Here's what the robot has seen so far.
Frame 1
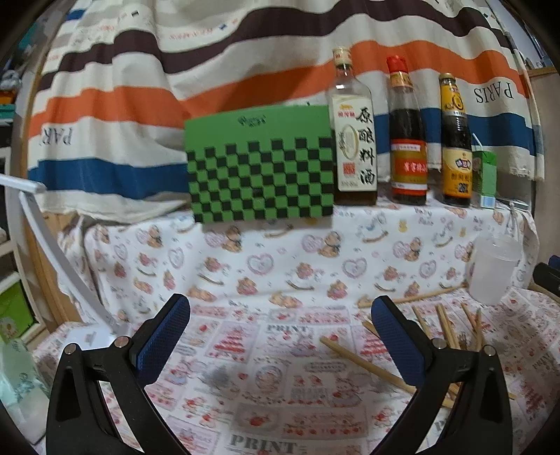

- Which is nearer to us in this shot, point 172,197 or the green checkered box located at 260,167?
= green checkered box located at 260,167
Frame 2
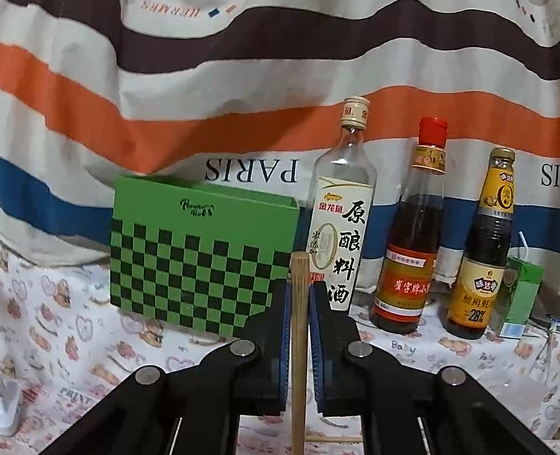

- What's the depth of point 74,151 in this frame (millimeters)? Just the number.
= 296
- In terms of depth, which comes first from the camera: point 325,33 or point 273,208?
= point 273,208
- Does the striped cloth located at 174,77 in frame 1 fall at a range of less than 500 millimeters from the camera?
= Yes.
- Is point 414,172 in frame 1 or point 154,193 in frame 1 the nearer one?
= point 414,172 in frame 1
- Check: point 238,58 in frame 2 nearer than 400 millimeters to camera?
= Yes.
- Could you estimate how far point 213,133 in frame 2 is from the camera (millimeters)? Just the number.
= 340
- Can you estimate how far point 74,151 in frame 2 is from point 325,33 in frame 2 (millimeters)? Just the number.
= 343
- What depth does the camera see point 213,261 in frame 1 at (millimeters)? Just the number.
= 298
